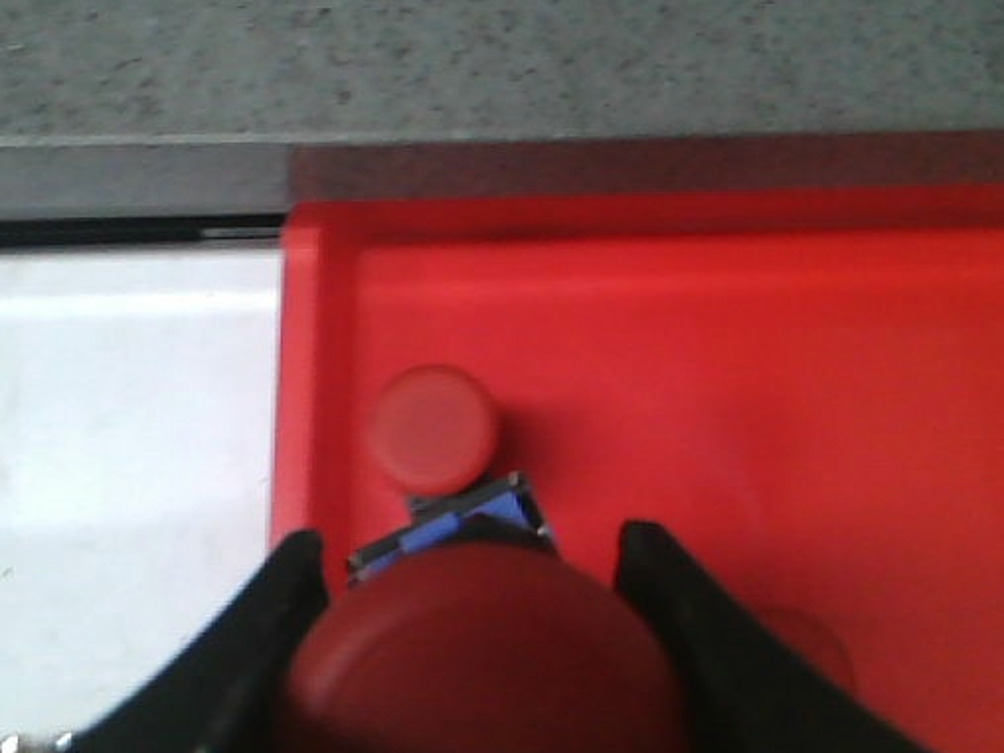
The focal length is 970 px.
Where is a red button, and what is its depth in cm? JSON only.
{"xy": [485, 686], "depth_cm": 7.6}
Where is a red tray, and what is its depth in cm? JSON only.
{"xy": [831, 400], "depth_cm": 35.5}
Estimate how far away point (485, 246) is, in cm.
37.3
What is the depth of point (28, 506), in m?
0.344
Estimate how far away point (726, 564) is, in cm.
33.6
